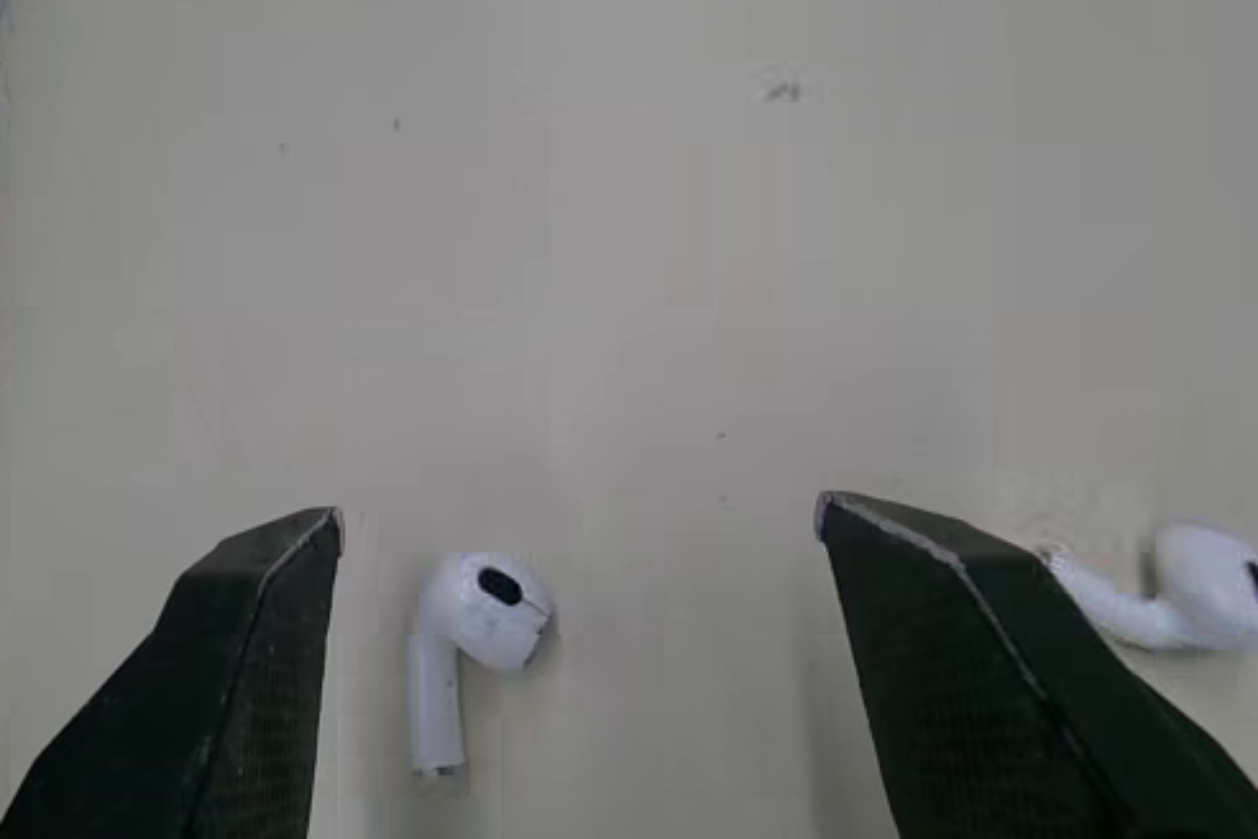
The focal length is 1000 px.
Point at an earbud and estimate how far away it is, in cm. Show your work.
Location: (487, 607)
Opposite edges: (412, 755), (509, 560)
Span in the image = √((509 − 412)² + (755 − 560)²) = 218 px
Real span ≈ 2.9 cm
Distance from the camera = focal length × real span ÷ span in the image = 1000 × 2.9 ÷ 218 = 13.3 cm
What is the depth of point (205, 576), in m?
0.079
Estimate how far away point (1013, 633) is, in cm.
6.8
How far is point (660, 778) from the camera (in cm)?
13.1
